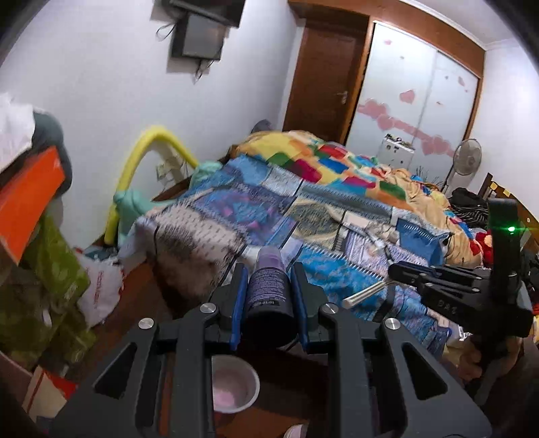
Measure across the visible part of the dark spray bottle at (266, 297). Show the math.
True span ≈ 2.2 cm
Opposite edges: (245, 301), (291, 293)
Span in pixels = √((291 − 245)² + (301 − 293)²) = 47 px
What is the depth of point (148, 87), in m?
0.78
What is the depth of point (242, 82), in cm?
158.6
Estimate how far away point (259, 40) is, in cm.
146.2
